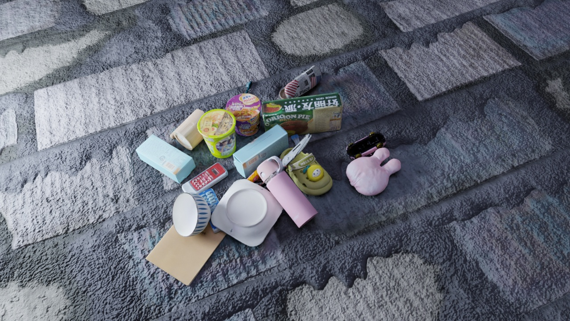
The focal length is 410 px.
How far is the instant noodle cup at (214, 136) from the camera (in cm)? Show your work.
Opposite edges: (218, 108), (218, 158)
Actual span across the view ≈ 14.8 cm
Span in pixels = 158 − 108 = 50 px
Depth = focal length × actual span ÷ span in pixels = 410 × 14.8 ÷ 50 = 121.4 cm
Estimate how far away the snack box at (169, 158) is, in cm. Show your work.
Opposite edges: (141, 143), (190, 173)
Actual span across the view ≈ 17.2 cm
Span in pixels = √((190 − 141)² + (173 − 143)²) = 57 px
Depth = focal length × actual span ÷ span in pixels = 410 × 17.2 ÷ 57 = 123.7 cm
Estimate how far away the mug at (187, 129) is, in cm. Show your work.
Opposite edges: (172, 138), (201, 110)
Actual span across the view ≈ 12.8 cm
Span in pixels = √((201 − 172)² + (138 − 110)²) = 40 px
Depth = focal length × actual span ÷ span in pixels = 410 × 12.8 ÷ 40 = 131.2 cm
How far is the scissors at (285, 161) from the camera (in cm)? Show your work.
Opposite edges: (251, 181), (311, 137)
Actual span across the view ≈ 21.2 cm
Span in pixels = √((311 − 251)² + (181 − 137)²) = 74 px
Depth = focal length × actual span ÷ span in pixels = 410 × 21.2 ÷ 74 = 117.5 cm
